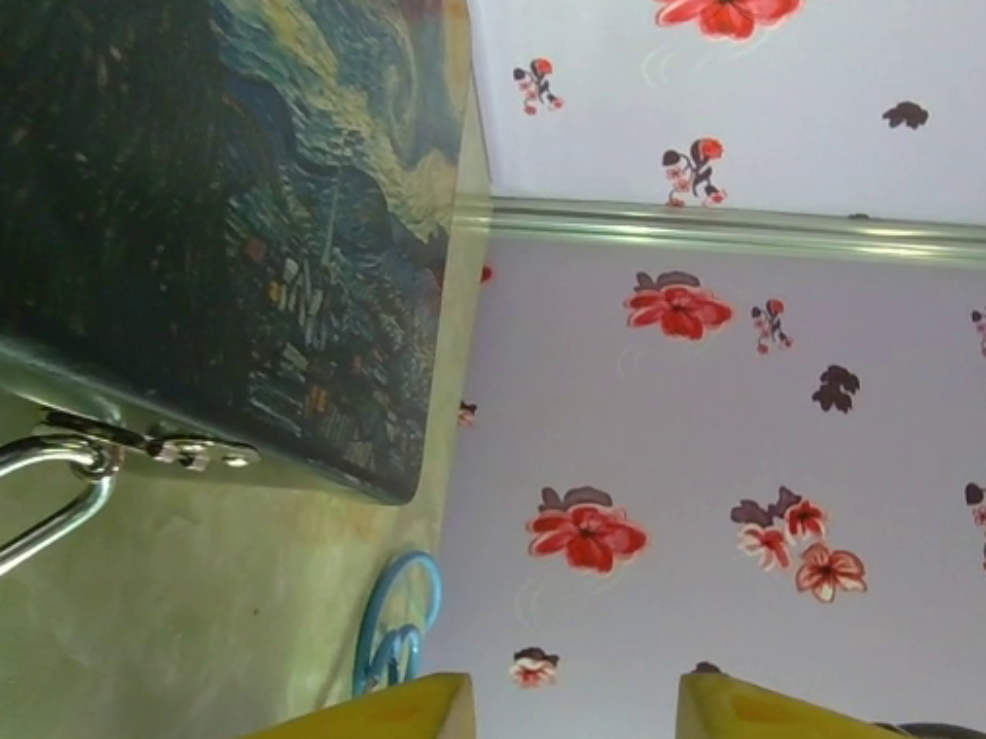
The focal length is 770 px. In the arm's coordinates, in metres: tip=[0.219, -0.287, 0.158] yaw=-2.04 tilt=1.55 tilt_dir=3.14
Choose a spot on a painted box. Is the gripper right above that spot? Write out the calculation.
Painted box: pixel (199, 193)
Where the gripper would land: (102, 628)
Error right in the image: about 0.059 m
Error up in the image: about -0.017 m, ignoring height (the point only appears above the landing spot because of the viewpoint)
Image right, in the arm's axes = (cos(yaw), sin(yaw)) = (cos(-2.04), sin(-2.04)) = (-0.452, -0.892)
Image up, in the arm's axes = (-sin(yaw), cos(yaw)) = (0.892, -0.452)
Move = error right * image right + error up * image up = 0.059 * (-0.452, -0.892) + (-0.017) * (0.892, -0.452) = (-0.042, -0.045) m
Target = tip + move = (0.219, -0.287) + (-0.042, -0.045) = (0.177, -0.332) m
Distance to move = sqrt((-0.042)^2 + (-0.045)^2) = 0.062 m
Lined up (within 0.02 m)? 0.062 >= 0.02, so no
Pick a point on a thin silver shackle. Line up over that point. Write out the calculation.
Thin silver shackle: pixel (22, 494)
Where the gripper would land: (102, 628)
Error right in the image: about -0.001 m
Error up in the image: about -0.095 m, ignoring height (the point only appears above the landing spot because of the viewpoint)
Image right, in the arm's axes = (cos(yaw), sin(yaw)) = (cos(-2.04), sin(-2.04)) = (-0.452, -0.892)
Image up, in the arm's axes = (-sin(yaw), cos(yaw)) = (0.892, -0.452)
Move = error right * image right + error up * image up = -0.001 * (-0.452, -0.892) + (-0.095) * (0.892, -0.452) = (-0.084, 0.044) m
Target = tip + move = (0.219, -0.287) + (-0.084, 0.044) = (0.135, -0.243) m
Distance to move = sqrt((-0.084)^2 + 0.044^2) = 0.095 m
Lined up to begin with (within 0.02 m)? 0.095 >= 0.02, so no
